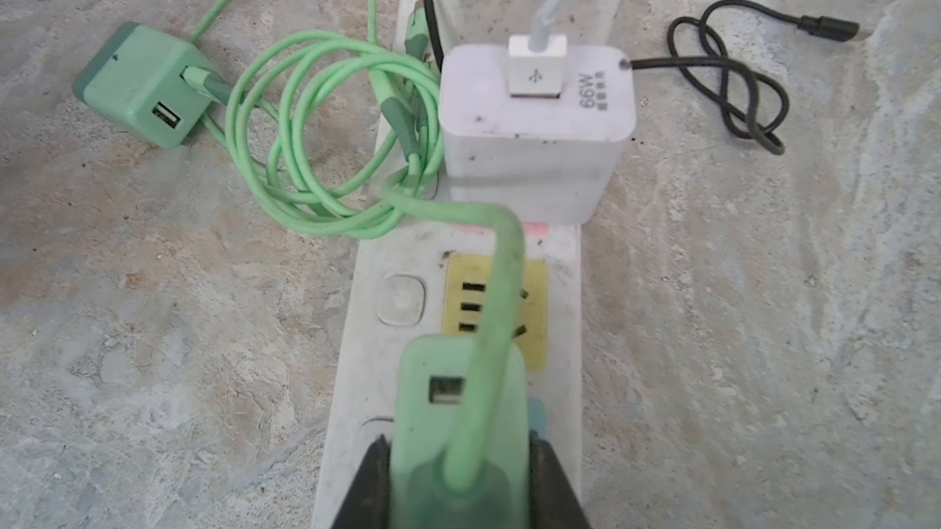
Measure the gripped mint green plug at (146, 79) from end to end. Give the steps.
Physical span ≈ 5.1 cm
Opposite edges: (101, 49), (201, 116)
Apparent span = √((201 - 101)² + (116 - 49)²) = 120 px
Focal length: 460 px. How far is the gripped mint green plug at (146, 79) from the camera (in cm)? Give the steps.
Distance from the camera = focal length · physical span / apparent span = 460 · 5.1 / 120 = 19.6 cm
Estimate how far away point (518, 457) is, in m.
0.070
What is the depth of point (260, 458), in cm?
16.8
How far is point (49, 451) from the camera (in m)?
0.172
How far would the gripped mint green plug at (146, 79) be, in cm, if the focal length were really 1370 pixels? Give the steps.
Distance from the camera = focal length · physical span / apparent span = 1370 · 5.1 / 120 = 58.2 cm
